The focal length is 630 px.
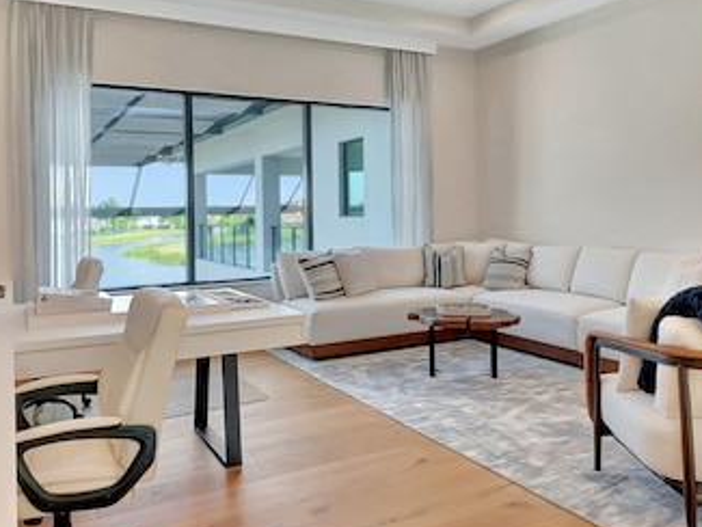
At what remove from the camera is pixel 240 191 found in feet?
20.2

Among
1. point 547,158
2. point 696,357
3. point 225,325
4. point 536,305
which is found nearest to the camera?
point 696,357

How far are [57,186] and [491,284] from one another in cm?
382

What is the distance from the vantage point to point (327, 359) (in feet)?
16.8

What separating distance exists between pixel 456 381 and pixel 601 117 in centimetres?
280

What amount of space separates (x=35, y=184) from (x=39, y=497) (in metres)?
3.64

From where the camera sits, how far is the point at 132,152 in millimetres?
5498

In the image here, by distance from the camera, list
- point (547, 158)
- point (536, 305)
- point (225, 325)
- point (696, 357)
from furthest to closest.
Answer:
point (547, 158), point (536, 305), point (225, 325), point (696, 357)

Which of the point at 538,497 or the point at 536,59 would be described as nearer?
the point at 538,497

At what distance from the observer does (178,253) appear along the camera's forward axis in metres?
5.76

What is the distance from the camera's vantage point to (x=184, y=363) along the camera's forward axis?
504cm

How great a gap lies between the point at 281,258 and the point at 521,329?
2.11m

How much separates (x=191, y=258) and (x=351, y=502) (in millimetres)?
3556

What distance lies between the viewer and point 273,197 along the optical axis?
6291 millimetres

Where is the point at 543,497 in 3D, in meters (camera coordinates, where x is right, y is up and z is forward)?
(0.81, -0.98, 2.72)

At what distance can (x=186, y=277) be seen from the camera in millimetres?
5770

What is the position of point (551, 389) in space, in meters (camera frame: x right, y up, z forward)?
(1.31, -0.81, 4.19)

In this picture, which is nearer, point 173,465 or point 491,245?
point 173,465

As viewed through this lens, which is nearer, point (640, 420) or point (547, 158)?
point (640, 420)

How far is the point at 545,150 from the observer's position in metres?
6.12

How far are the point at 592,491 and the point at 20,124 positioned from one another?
4532 mm

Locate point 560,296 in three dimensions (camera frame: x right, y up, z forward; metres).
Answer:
(1.75, -0.27, 5.28)

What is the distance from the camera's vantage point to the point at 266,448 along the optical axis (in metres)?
3.29
